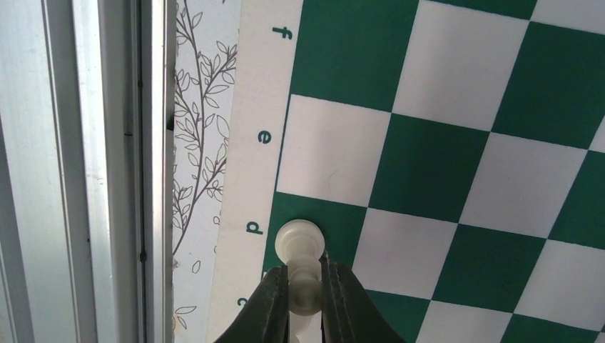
<question>When you look at this photo, can you tell me which of the two, the point at 546,281 or the point at 290,259, is positioned farther away from the camera that took it?
A. the point at 290,259
B. the point at 546,281</question>
<answer>B</answer>
<question>Give me the depth of the point at 574,241.
A. 13 mm
B. 58 mm
C. 28 mm
D. 122 mm</question>
<answer>D</answer>
<question>Estimate how far the point at 411,246 lies from the point at 290,259 in the physical scene.
A. 249 mm
B. 52 mm
C. 544 mm
D. 114 mm</question>
<answer>B</answer>
<question>How far is the point at 272,239 from where the picture was taken?
A. 13 mm
B. 59 mm
C. 126 mm
D. 27 mm</question>
<answer>C</answer>
<question>Estimate depth: the point at 101,76.
A. 277 mm
B. 109 mm
C. 442 mm
D. 174 mm</question>
<answer>B</answer>
<question>How far into the scene is the point at 411,246, counting from the camera?
A. 190 mm
B. 125 mm</question>
<answer>B</answer>
<question>Would you say the point at 28,40 sits under 65 mm away from the camera?
A. No
B. Yes</question>
<answer>A</answer>
